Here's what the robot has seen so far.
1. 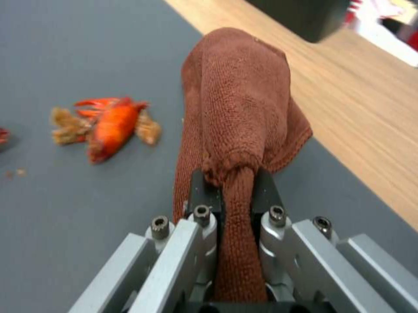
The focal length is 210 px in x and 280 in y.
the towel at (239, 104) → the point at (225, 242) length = 5.7cm
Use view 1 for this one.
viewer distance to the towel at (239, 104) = 11.8cm
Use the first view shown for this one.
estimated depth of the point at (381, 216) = 17.6cm
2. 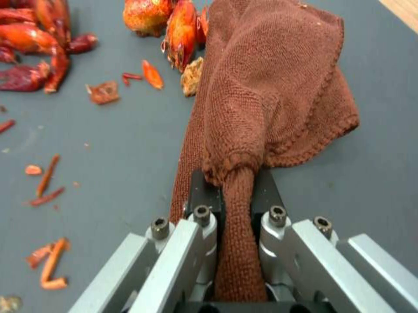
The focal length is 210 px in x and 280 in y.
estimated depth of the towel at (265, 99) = 13.2cm
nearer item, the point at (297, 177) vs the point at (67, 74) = the point at (297, 177)
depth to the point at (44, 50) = 16.6cm
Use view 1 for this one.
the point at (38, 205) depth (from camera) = 14.5cm
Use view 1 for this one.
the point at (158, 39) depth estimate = 27.8cm
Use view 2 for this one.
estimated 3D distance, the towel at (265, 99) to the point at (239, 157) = 4.3cm
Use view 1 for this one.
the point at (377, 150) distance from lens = 21.9cm
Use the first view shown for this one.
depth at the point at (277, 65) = 14.8cm
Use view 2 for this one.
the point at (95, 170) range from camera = 12.9cm
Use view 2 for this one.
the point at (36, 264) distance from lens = 10.4cm
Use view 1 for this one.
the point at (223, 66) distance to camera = 13.3cm
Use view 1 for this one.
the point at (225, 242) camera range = 9.3cm
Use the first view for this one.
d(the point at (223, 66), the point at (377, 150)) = 19.1cm
